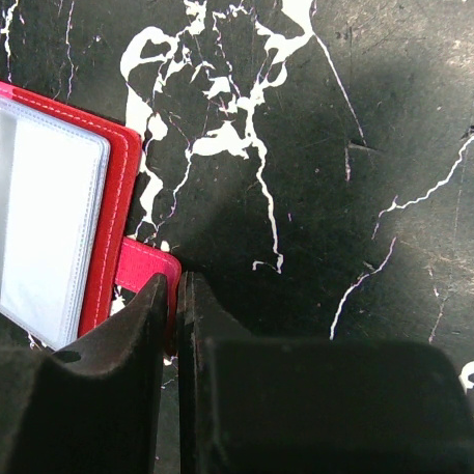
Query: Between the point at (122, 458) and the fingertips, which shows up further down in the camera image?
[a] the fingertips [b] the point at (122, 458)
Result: b
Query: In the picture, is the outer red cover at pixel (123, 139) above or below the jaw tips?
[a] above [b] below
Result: a
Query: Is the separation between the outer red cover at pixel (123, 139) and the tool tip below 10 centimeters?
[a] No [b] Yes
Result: b
